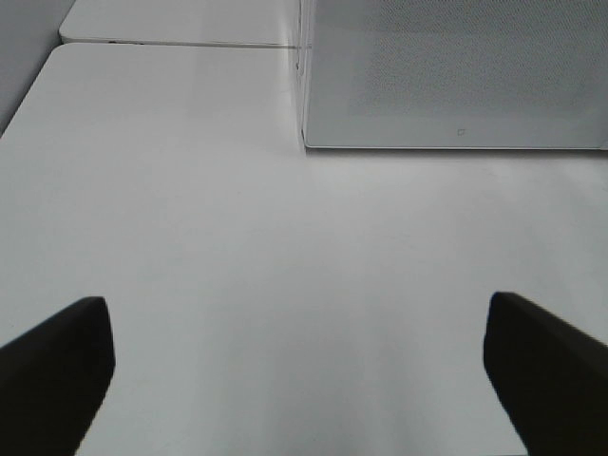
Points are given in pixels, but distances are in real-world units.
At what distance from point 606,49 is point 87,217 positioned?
1.661 feet

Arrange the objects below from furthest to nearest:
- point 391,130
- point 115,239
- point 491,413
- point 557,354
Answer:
1. point 391,130
2. point 115,239
3. point 491,413
4. point 557,354

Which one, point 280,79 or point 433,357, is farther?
point 280,79

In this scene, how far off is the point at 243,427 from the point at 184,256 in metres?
0.161

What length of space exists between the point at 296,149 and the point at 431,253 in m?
0.192

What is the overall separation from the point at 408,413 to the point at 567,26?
13.64 inches

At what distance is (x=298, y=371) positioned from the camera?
0.357 meters

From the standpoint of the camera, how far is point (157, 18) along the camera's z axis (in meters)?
0.727

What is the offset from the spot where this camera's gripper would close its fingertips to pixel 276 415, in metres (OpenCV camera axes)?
(-0.018, 0.117, 0.215)

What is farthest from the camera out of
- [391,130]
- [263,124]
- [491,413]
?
[263,124]

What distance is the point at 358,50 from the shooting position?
41.9 cm

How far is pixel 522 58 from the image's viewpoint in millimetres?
430

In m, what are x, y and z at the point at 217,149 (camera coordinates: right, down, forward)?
(-0.096, -0.065, 0.527)

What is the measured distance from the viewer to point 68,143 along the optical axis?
0.532 metres

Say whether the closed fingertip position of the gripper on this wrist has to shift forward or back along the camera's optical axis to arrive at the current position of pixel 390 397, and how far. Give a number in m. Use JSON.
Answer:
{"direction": "forward", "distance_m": 0.225}

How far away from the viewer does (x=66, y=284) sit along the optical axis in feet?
1.337

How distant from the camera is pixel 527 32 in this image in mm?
410

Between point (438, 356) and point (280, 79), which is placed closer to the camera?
point (438, 356)

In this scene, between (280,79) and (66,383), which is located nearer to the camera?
(66,383)

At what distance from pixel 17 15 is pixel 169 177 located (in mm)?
312

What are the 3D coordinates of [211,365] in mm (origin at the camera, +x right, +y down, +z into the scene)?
(-70, 121, 361)

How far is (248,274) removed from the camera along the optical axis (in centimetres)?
41.7

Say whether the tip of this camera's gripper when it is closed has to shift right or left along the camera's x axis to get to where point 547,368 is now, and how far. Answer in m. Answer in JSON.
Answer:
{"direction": "right", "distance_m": 0.050}

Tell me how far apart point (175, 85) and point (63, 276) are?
296 mm

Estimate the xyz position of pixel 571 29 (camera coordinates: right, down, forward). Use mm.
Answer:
(233, -154, 410)

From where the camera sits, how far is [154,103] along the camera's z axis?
1.918 ft

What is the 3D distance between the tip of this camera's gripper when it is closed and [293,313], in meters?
0.276
